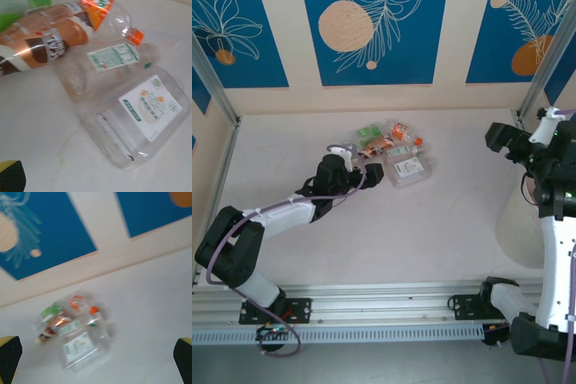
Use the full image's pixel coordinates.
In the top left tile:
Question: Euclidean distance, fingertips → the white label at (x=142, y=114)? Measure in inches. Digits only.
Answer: 6.0

